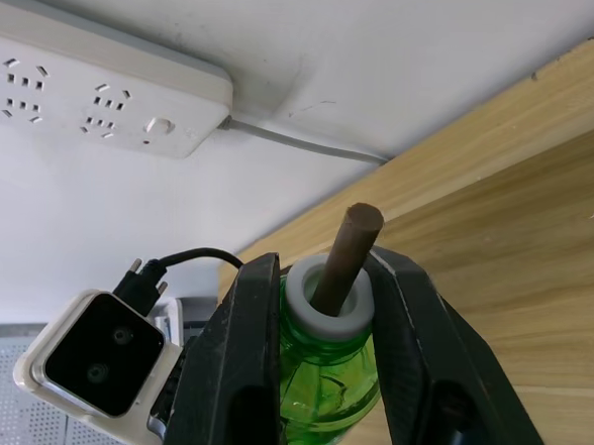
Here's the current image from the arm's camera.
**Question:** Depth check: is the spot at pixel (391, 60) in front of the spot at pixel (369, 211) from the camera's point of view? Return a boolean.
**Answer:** false

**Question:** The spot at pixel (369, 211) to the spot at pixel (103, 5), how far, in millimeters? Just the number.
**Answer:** 204

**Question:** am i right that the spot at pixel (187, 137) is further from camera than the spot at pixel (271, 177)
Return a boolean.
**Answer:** false

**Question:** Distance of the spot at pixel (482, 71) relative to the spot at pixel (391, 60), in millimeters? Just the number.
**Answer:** 75

